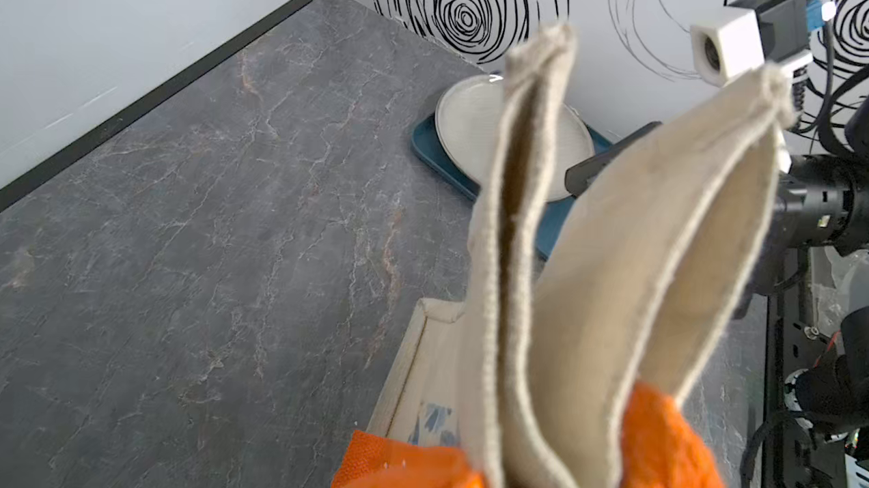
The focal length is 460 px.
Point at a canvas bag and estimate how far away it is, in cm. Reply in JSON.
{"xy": [482, 372], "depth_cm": 6.0}
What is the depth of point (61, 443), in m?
0.316
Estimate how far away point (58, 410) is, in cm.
32.5
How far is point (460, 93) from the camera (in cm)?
57.8
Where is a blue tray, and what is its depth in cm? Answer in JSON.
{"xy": [428, 148], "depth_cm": 54.1}
